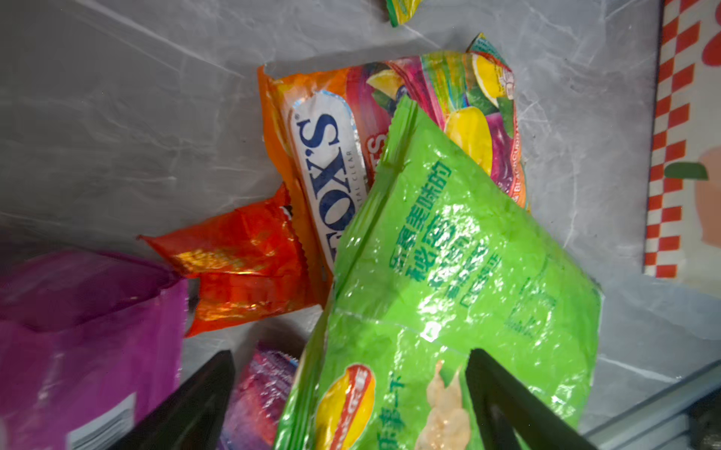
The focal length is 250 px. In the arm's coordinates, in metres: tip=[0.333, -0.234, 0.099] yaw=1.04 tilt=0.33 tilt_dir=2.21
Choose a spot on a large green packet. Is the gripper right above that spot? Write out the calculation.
Large green packet: at (454, 277)
Going straight down, the gripper lands at: (345, 345)
Error right in the image: about 0.052 m
Error up in the image: about 0.021 m
Image right, in the arm's axes = (cos(yaw), sin(yaw)) = (cos(1.04), sin(1.04)) = (0.506, 0.862)
Image up, in the arm's axes = (-sin(yaw), cos(yaw)) = (-0.862, 0.506)
Move = error right * image right + error up * image up = 0.052 * (0.506, 0.862) + 0.021 * (-0.862, 0.506) = (0.008, 0.055) m
New position = tip + move = (0.333, -0.234) + (0.008, 0.055) = (0.341, -0.179) m
Distance to move = sqrt(0.008^2 + 0.055^2) = 0.056 m
Lined up (within 0.02 m)? 0.056 >= 0.02, so no
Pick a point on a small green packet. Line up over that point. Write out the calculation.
Small green packet: at (401, 17)
Going straight down, the gripper lands at: (345, 345)
Error right in the image: about 0.041 m
Error up in the image: about 0.150 m
Image right, in the arm's axes = (cos(yaw), sin(yaw)) = (cos(1.04), sin(1.04)) = (0.506, 0.862)
Image up, in the arm's axes = (-sin(yaw), cos(yaw)) = (-0.862, 0.506)
Move = error right * image right + error up * image up = 0.041 * (0.506, 0.862) + 0.150 * (-0.862, 0.506) = (-0.109, 0.111) m
New position = tip + move = (0.333, -0.234) + (-0.109, 0.111) = (0.224, -0.123) m
Distance to move = sqrt((-0.109)^2 + 0.111^2) = 0.156 m
Already lined up (within 0.02 m)? 0.156 >= 0.02, so no
